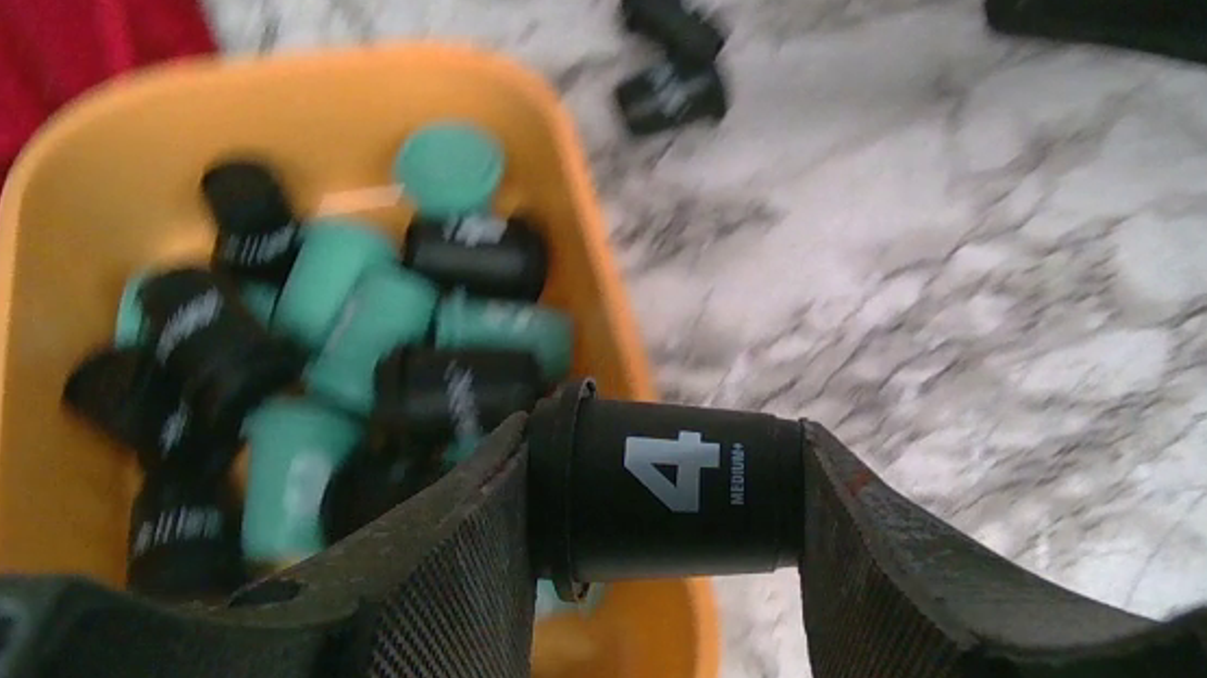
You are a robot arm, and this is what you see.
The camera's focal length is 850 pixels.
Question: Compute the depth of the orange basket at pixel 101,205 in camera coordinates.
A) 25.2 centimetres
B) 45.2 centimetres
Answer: A

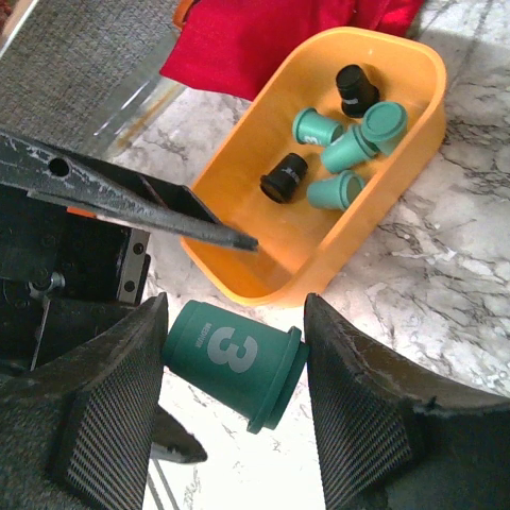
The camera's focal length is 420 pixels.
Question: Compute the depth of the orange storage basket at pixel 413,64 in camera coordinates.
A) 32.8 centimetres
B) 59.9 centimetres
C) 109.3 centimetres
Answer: A

